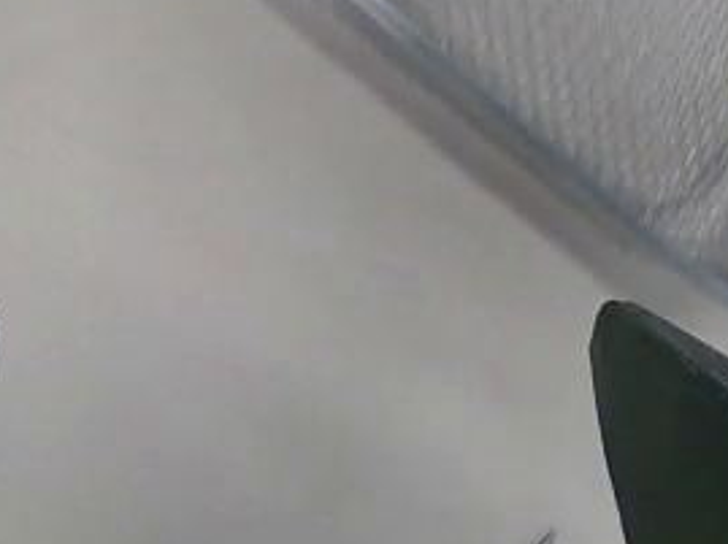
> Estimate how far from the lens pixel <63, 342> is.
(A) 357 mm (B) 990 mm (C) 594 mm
(A) 357 mm
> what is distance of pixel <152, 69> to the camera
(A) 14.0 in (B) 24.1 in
(A) 14.0 in
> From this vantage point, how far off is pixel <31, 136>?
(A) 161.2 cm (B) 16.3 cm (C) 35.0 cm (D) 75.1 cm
(C) 35.0 cm
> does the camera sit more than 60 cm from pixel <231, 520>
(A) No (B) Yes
(A) No
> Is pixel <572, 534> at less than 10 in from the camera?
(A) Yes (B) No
(B) No
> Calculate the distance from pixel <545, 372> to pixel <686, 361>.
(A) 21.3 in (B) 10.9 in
(B) 10.9 in
